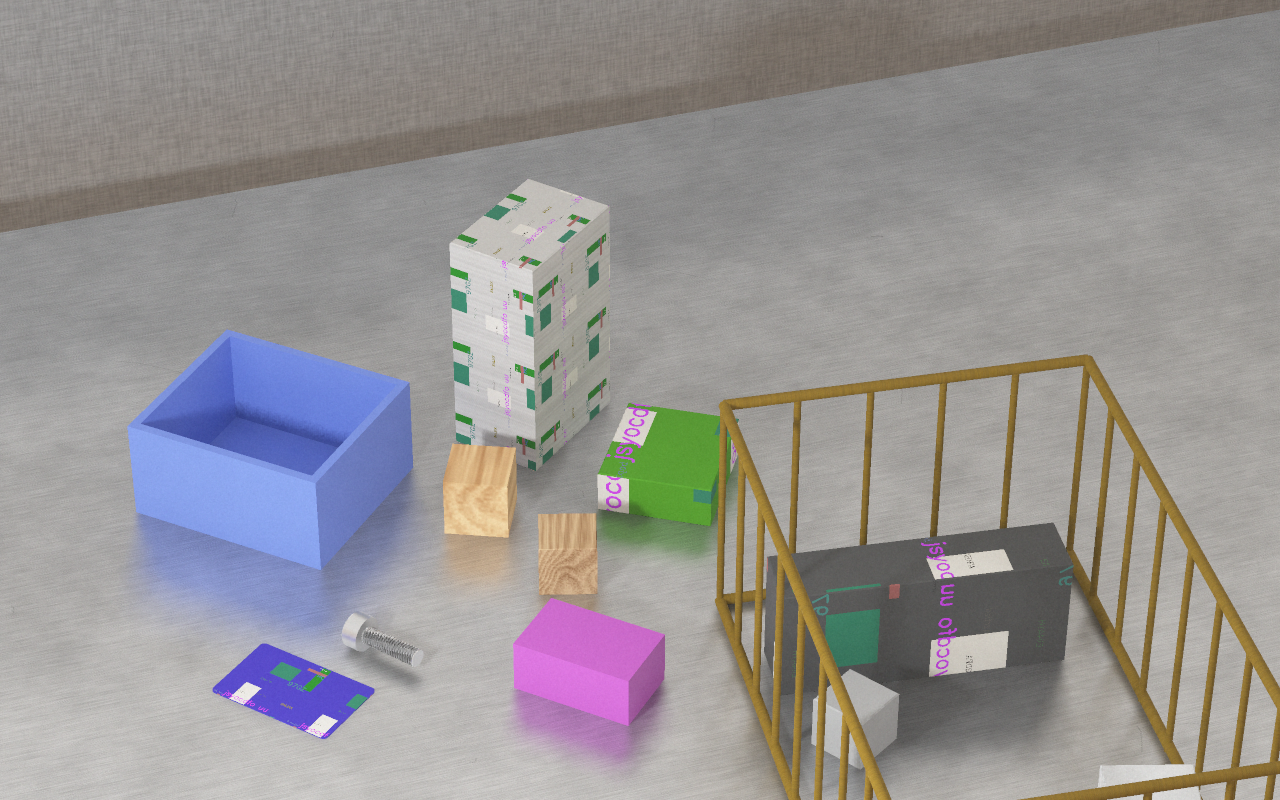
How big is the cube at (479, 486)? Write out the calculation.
Actual size ≈ 5.7 cm
Edges: (477, 534), (482, 446)
Size in pixels = √((482 - 477)² + (534 - 446)²) = 88 px
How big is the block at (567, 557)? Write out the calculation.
Actual size ≈ 5.1 cm
Edges: (567, 514), (567, 594)
Size in pixels = 594 - 514 = 80 px
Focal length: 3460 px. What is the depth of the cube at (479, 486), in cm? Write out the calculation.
Distance = focal length × actual size / size in pixels = 3460 × 5.7 / 88 = 224.1 cm
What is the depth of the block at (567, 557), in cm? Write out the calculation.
Distance = focal length × actual size / size in pixels = 3460 × 5.1 / 80 = 220.6 cm
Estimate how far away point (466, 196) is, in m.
2.570
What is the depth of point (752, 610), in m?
2.176
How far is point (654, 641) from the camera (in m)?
2.096
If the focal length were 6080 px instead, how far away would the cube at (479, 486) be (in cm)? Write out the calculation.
Distance = focal length × actual size / size in pixels = 6080 × 5.7 / 88 = 393.8 cm
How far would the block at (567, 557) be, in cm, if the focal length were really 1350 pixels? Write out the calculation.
Distance = focal length × actual size / size in pixels = 1350 × 5.1 / 80 = 86.1 cm
